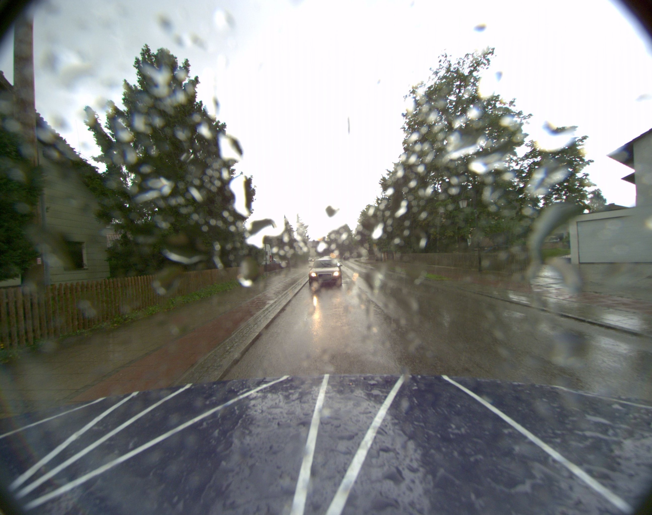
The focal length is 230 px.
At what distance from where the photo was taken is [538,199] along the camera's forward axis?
685 inches

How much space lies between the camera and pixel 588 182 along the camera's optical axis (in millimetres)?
15339

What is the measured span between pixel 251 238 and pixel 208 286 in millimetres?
7001

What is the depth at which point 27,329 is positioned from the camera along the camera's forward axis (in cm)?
379

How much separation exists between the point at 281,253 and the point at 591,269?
1216 inches

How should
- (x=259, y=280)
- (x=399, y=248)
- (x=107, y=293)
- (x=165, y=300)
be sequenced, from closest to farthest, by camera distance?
(x=107, y=293)
(x=165, y=300)
(x=259, y=280)
(x=399, y=248)

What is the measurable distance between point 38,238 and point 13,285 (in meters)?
0.89

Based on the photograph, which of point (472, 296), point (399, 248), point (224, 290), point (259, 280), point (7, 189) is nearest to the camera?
point (7, 189)

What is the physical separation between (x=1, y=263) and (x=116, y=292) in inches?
75.1

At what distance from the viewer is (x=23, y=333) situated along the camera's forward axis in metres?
3.73

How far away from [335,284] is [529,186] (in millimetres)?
15201

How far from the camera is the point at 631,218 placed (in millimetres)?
10642

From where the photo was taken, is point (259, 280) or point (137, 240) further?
point (259, 280)

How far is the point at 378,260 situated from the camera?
37689mm

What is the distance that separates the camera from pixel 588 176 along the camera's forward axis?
15282 mm

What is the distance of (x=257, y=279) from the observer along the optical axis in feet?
51.0

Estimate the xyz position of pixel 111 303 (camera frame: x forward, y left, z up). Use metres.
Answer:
(5.29, 5.00, -1.00)

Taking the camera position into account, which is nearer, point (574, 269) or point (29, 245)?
point (29, 245)

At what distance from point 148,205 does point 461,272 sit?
17.4 metres

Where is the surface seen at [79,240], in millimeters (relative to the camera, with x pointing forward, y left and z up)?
(9406, 10166, 795)

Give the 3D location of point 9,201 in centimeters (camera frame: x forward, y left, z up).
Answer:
(351, 487, 90)

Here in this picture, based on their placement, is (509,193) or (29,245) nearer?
(29,245)

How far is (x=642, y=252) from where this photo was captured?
34.2 feet
